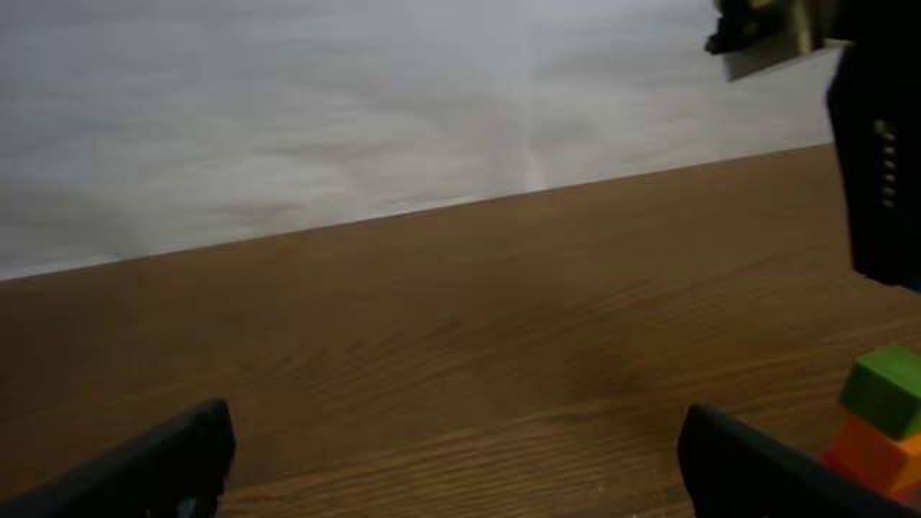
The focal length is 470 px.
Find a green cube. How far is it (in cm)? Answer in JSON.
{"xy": [881, 394], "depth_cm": 21.4}
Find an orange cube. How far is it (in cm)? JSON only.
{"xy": [881, 459], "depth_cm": 22.3}
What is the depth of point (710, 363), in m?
0.349
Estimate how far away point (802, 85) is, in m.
0.695
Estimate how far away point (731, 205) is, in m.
0.584
